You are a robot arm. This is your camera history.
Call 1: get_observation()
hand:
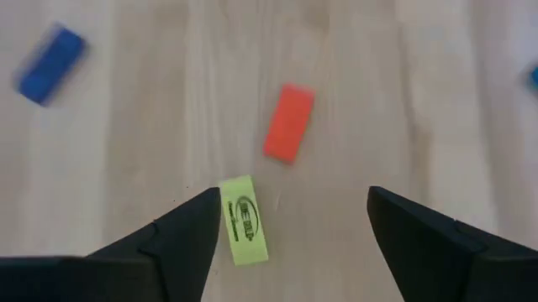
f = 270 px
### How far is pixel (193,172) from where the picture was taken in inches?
7 in

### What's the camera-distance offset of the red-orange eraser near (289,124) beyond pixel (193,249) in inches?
3 in

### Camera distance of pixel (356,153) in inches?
7 in

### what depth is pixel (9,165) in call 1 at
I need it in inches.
7 in

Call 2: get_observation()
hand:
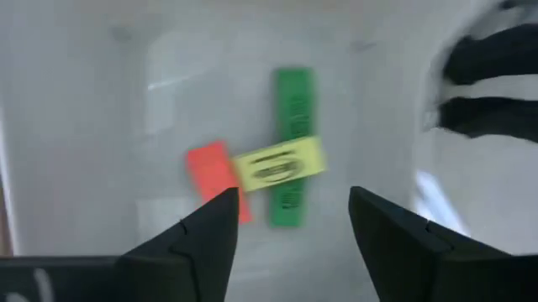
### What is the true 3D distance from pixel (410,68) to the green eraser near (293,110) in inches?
3 in

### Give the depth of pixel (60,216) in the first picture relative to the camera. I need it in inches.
6 in

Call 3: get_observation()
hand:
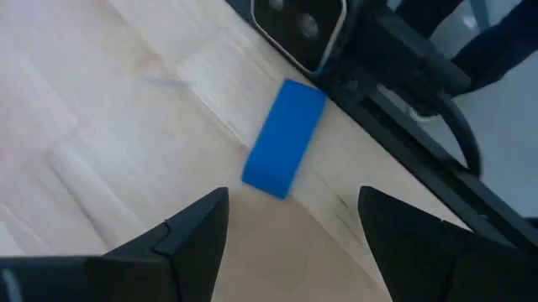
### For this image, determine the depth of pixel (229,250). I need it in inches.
4 in

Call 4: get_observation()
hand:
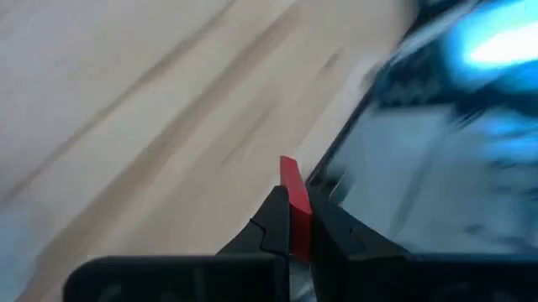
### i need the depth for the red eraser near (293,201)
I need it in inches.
4 in

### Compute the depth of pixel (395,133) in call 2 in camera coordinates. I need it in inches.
7 in

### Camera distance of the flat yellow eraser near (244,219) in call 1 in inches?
6 in

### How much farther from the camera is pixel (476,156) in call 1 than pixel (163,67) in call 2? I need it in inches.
1 in

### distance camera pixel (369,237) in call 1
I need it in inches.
6 in

